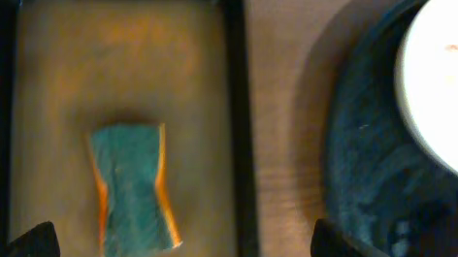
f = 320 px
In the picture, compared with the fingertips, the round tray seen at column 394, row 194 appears higher.
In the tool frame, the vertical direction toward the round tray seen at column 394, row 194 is down.
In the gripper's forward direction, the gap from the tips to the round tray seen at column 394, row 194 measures 5.5 in.
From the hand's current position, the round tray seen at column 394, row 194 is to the right.
